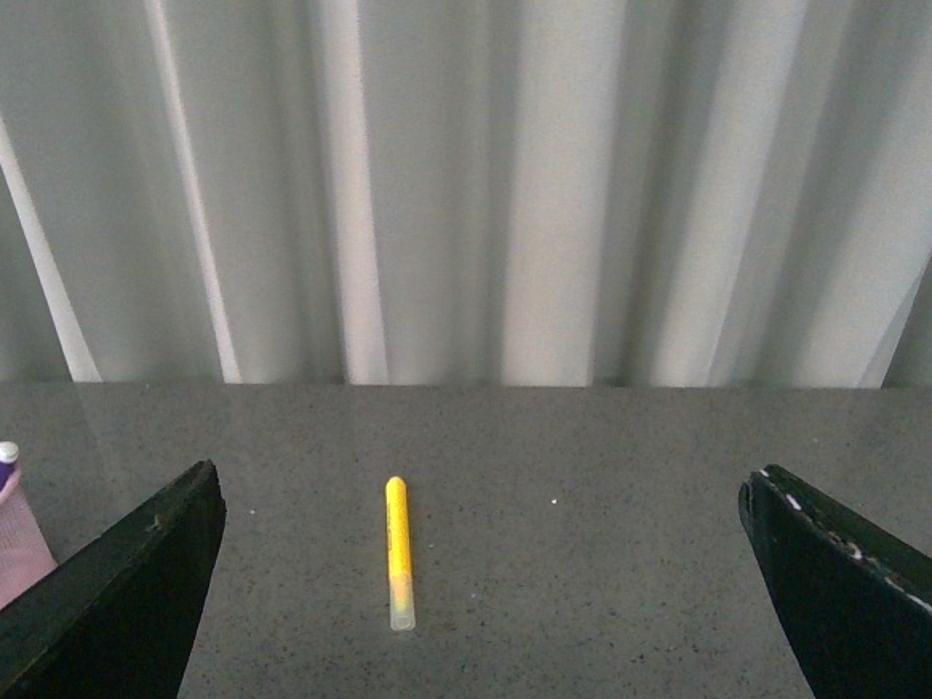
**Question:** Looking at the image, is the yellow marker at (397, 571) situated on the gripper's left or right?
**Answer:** Left

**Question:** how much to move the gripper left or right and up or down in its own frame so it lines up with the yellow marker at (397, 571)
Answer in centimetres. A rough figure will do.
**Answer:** 3 centimetres left, 28 centimetres down

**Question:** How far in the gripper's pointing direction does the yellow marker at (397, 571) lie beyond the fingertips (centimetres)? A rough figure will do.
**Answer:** 22 centimetres

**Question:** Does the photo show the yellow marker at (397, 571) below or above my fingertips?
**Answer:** Below

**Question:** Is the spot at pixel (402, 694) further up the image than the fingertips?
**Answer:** No

